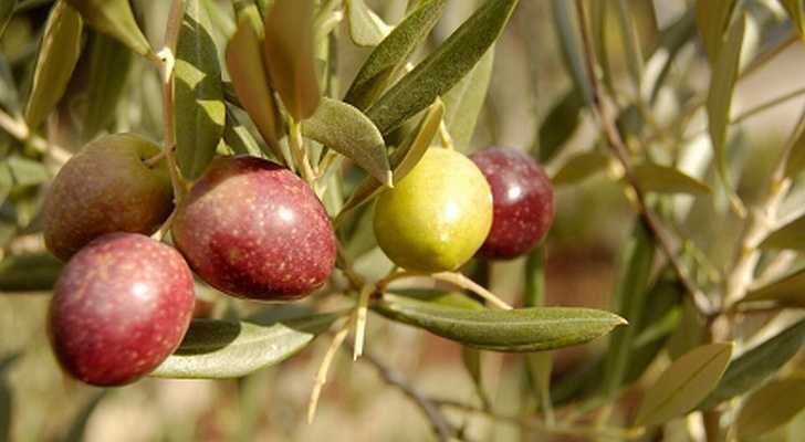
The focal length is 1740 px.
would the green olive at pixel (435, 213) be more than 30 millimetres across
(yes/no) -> no
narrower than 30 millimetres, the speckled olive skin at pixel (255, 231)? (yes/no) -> yes
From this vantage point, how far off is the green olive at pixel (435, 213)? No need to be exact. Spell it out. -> two hundred fifty-seven millimetres
